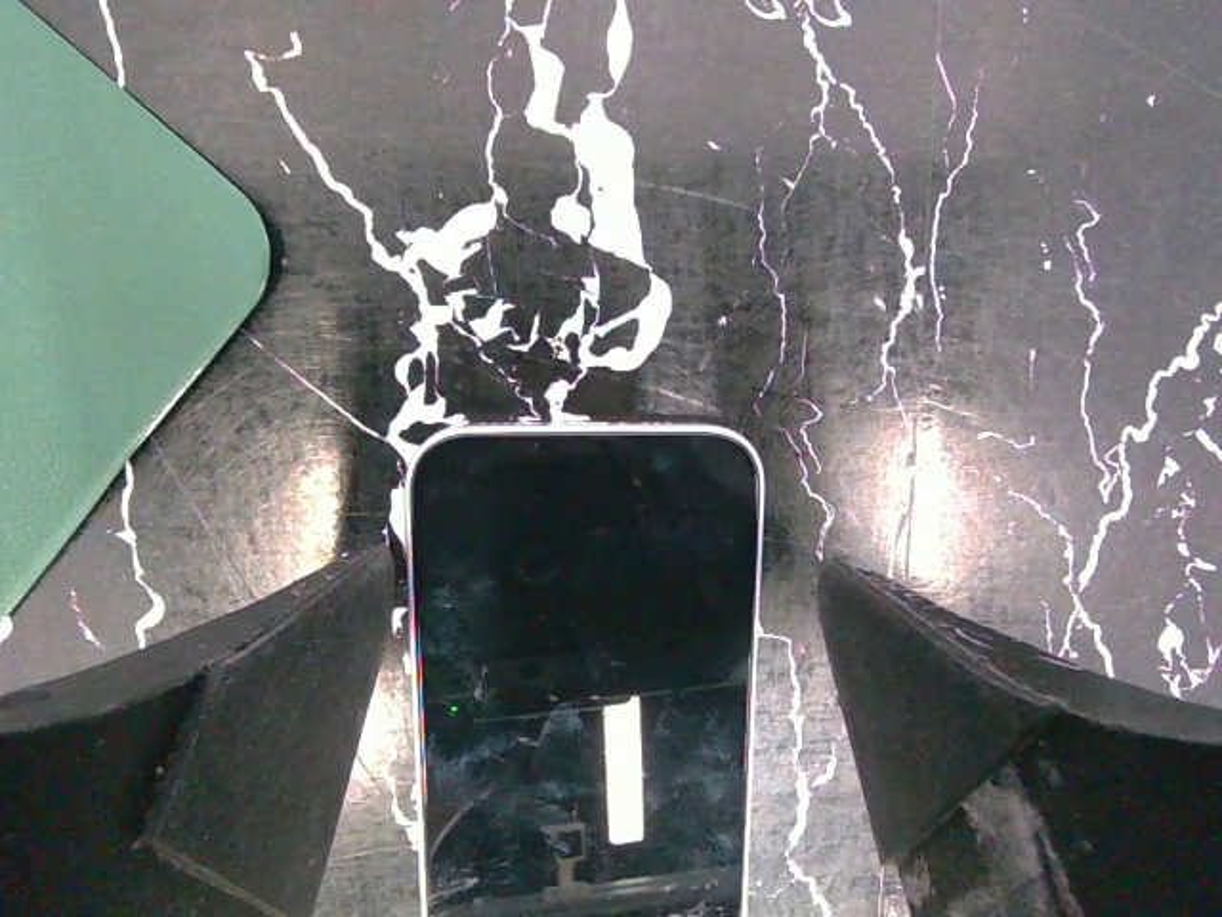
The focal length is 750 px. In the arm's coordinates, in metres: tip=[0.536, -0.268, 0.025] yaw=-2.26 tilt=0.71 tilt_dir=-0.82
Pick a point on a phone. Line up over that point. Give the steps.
Phone: at (583, 554)
Going straight down, the gripper lands at: (603, 559)
Gap right in the picture ≈ -0.004 m
Gap up in the picture ≈ 0.000 m
Picture right, in the arm's axes = (cos(yaw), sin(yaw)) = (cos(-2.26), sin(-2.26)) = (-0.636, -0.772)
Picture up, in the arm's axes = (-sin(yaw), cos(yaw)) = (0.772, -0.636)
Move = gap right × picture right + gap up × picture up = -0.004 × (-0.636, -0.772) + 0.000 × (0.772, -0.636) = (0.003, 0.003) m
Target = tip + move = (0.536, -0.268) + (0.003, 0.003) = (0.539, -0.265) m
Distance to move = √(0.003² + 0.003²) = 0.004 m
Lined up already (within 0.02 m)? 0.004 < 0.02, so yes
